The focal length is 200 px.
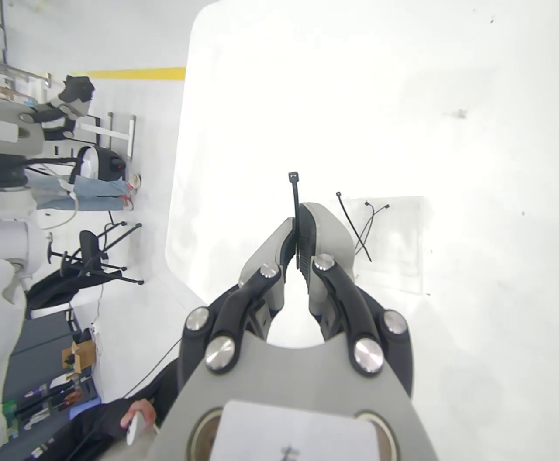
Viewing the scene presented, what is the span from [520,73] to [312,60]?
0.705ft

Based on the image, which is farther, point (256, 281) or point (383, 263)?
point (383, 263)

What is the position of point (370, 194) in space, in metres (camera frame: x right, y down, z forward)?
(0.089, -0.025, 0.233)

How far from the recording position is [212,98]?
0.382 metres

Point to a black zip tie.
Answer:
(296, 196)

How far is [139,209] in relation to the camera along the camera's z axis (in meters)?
2.135

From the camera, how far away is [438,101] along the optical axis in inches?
7.65

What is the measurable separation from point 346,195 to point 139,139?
8.489 ft

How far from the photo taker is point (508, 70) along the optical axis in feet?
0.548

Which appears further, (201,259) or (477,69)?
(201,259)

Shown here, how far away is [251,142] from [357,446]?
1.144ft

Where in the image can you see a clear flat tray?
[403,257]

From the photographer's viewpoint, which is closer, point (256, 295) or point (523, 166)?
point (256, 295)

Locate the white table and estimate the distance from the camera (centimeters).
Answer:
(350, 87), 23.9 centimeters

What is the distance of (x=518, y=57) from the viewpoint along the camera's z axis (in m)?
0.163

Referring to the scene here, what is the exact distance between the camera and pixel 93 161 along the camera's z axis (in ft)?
6.651

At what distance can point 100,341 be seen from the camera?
9.670 ft

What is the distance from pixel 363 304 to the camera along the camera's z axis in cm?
7.0

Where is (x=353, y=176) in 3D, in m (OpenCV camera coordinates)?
(0.072, -0.049, 0.243)

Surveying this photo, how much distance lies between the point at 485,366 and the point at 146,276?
277.4 centimetres
